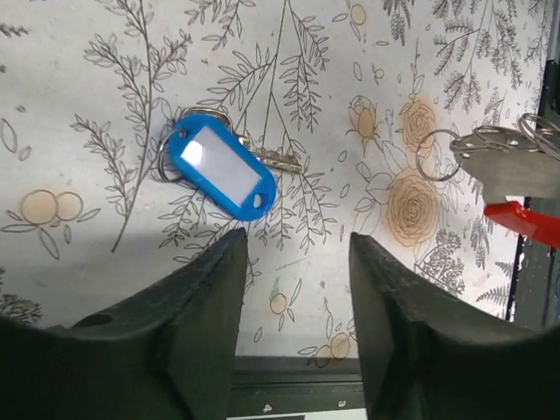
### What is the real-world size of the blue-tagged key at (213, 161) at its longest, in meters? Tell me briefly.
The longest visible dimension of the blue-tagged key at (213, 161) is 0.05m.

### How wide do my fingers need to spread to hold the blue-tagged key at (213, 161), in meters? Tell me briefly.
The width across the blue-tagged key at (213, 161) works out to 0.02m.

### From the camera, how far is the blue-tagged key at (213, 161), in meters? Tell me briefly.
The depth of the blue-tagged key at (213, 161) is 0.15m.

